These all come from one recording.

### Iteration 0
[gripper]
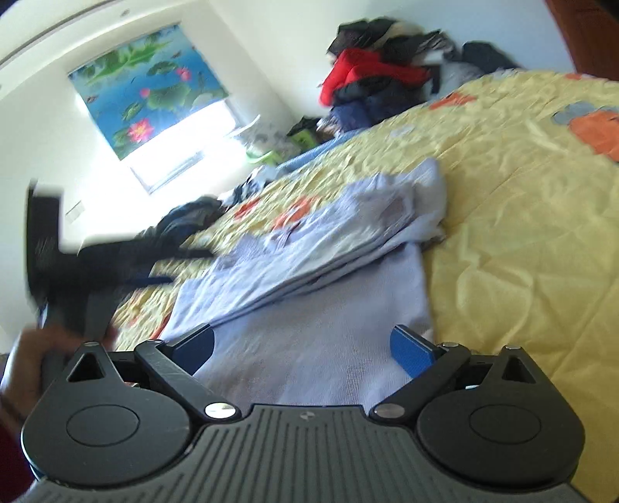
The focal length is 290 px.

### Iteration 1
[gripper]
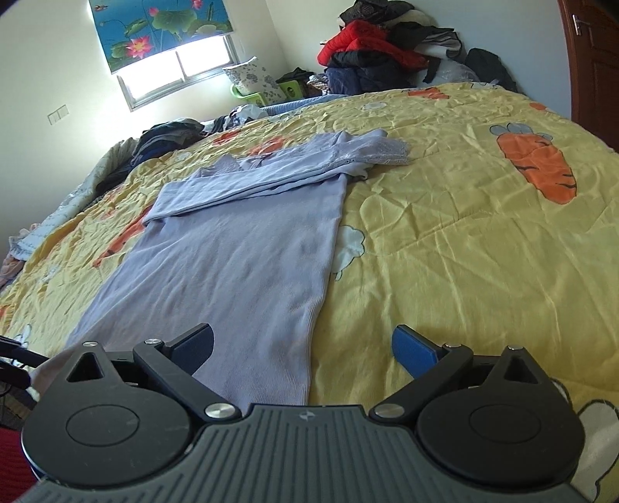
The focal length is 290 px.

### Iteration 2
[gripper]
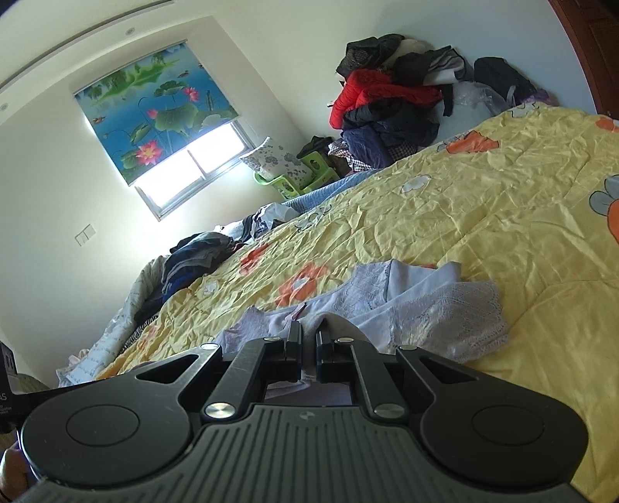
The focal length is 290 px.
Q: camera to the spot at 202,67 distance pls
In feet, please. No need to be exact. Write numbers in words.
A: eight feet
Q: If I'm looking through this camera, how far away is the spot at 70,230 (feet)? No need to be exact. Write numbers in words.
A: six feet
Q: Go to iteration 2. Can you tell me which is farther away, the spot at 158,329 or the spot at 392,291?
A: the spot at 158,329
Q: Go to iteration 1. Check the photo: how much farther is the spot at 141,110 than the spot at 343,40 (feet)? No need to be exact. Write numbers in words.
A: two feet
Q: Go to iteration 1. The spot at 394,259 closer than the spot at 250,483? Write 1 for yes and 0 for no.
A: 0
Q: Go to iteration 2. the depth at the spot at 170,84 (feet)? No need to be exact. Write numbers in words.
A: seven feet
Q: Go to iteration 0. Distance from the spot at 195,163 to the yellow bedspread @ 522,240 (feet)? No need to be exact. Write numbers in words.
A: eight feet
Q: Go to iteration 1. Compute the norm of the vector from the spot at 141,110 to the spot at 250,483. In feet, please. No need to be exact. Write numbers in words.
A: nine feet
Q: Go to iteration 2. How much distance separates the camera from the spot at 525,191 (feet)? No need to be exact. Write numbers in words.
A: one foot
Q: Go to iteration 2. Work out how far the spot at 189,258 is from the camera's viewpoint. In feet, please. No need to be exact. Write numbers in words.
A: three feet
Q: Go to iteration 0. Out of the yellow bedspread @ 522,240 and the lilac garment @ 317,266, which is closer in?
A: the yellow bedspread
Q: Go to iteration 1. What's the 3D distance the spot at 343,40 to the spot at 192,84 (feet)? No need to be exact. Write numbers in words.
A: five feet
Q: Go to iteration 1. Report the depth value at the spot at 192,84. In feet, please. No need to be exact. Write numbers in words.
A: seven feet
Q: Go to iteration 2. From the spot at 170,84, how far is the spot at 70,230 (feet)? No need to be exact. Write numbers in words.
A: five feet
